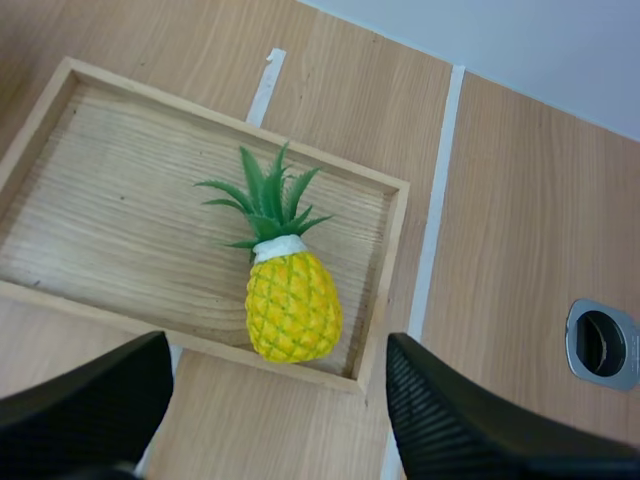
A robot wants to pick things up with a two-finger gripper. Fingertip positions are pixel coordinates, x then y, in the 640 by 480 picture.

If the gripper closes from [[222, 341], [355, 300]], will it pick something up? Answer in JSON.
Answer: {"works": true}

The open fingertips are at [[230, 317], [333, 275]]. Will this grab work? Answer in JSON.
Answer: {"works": true}

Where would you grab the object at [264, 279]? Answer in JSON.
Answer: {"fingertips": [[224, 274], [328, 241]]}

